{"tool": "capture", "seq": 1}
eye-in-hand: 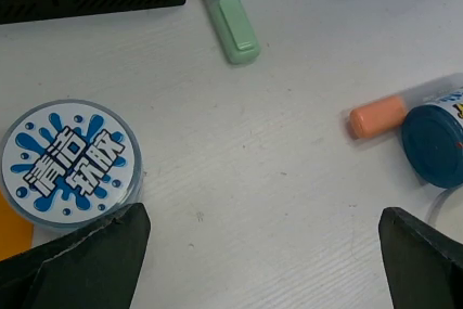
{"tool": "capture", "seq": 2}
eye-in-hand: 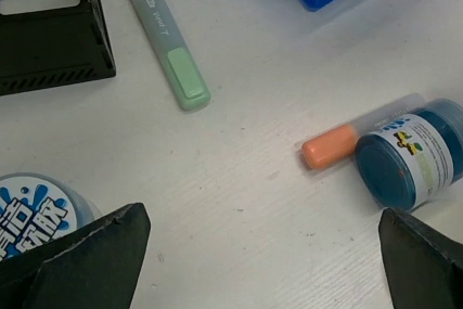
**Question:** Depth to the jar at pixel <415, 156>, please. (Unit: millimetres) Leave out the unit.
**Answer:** 289

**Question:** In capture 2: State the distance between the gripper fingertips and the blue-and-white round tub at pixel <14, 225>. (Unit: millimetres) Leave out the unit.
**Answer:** 156

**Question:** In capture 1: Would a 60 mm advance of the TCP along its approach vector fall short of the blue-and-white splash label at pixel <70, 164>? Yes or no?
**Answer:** no

